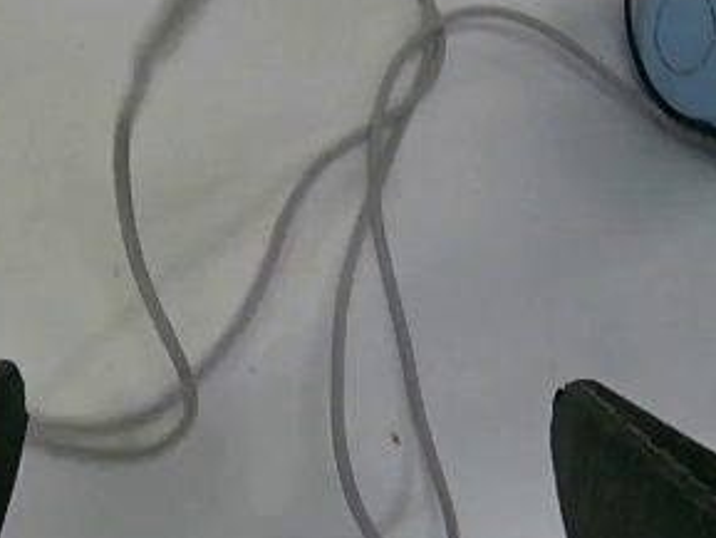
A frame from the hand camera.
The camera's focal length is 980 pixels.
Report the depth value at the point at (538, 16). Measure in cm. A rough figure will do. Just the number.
39
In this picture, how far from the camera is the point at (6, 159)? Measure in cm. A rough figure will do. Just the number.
30
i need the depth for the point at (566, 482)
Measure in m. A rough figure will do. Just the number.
0.14
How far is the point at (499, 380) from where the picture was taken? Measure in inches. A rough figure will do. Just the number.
14
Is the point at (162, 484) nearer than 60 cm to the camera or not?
yes
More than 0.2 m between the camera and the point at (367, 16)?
yes
